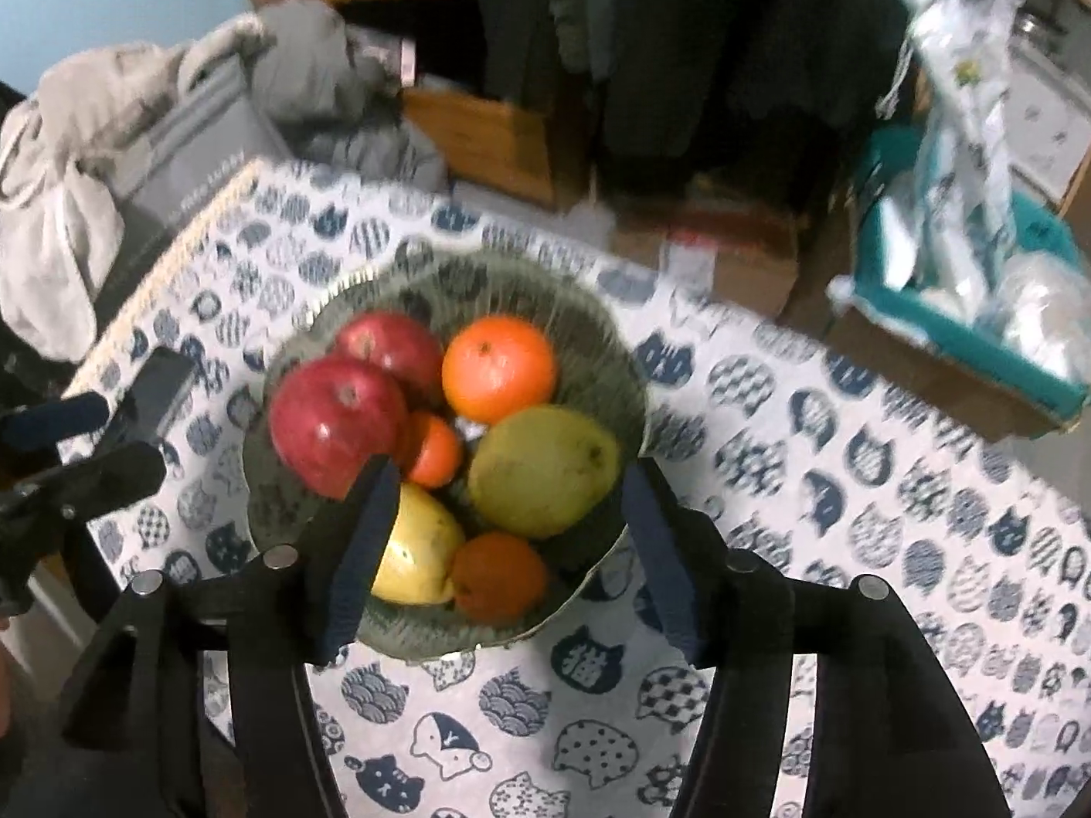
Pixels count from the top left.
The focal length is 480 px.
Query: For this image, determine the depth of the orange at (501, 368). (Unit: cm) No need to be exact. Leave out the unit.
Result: 26
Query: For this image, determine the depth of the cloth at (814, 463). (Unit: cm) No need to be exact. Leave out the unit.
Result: 23
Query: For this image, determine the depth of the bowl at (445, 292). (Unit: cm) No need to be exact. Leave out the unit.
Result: 35
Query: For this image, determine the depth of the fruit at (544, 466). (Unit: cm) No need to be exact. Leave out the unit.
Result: 21
